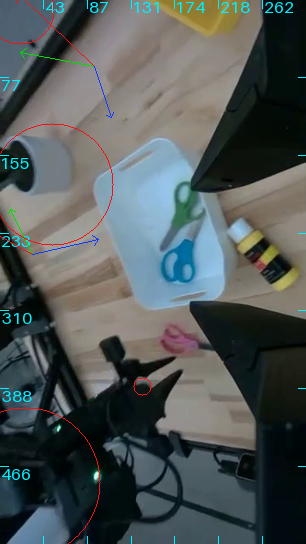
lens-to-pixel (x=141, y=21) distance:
14 inches
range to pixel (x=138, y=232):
17 inches
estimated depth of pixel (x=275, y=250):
13 inches
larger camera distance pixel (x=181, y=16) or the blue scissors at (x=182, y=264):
the blue scissors at (x=182, y=264)
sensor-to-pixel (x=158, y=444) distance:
15 inches
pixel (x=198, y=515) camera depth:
79 inches
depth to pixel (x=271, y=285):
15 inches
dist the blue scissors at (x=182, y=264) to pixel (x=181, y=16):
11 inches
